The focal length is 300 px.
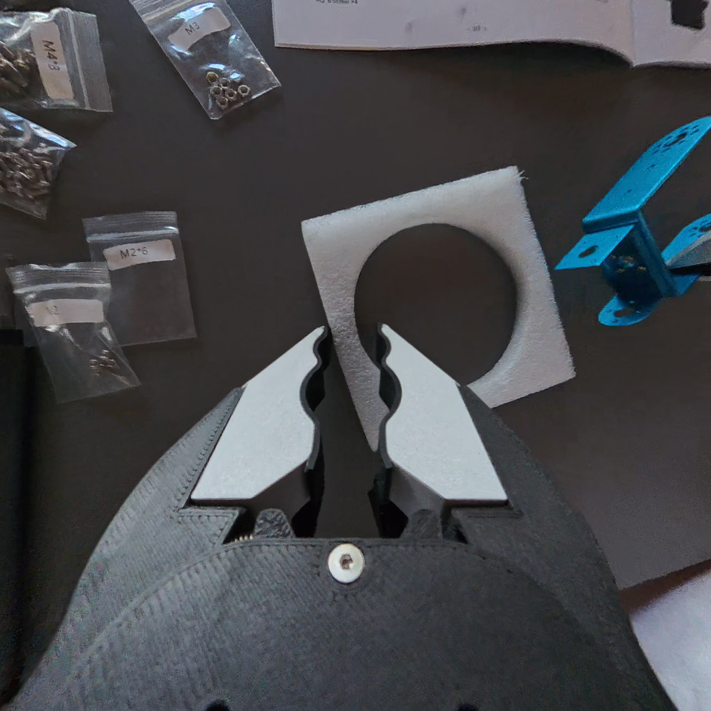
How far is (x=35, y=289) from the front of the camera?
12.8 centimetres

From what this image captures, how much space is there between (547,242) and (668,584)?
219 mm

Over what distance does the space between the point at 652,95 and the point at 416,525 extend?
0.911ft

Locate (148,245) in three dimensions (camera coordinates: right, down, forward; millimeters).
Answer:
(-99, -53, 143)

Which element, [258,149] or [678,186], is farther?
[678,186]

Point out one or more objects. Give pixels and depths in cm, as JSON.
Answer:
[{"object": "dark table", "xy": [346, 146], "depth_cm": 15.6}, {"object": "bracket", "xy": [631, 215], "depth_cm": 13.4}]

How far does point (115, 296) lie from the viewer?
14.1 centimetres

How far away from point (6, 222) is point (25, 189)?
17 mm

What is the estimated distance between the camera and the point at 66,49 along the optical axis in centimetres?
13.5

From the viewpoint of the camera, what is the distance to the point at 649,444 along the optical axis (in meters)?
0.18

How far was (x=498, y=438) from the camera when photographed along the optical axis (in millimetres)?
77

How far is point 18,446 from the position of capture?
12.9 centimetres

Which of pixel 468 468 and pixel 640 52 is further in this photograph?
pixel 640 52

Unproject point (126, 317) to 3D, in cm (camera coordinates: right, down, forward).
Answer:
(-10.9, -1.8, 14.2)

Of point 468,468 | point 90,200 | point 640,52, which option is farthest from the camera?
point 640,52

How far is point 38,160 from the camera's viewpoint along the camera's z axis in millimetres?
136

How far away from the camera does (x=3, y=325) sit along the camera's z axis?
13.6 centimetres

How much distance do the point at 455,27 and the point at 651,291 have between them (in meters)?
0.17
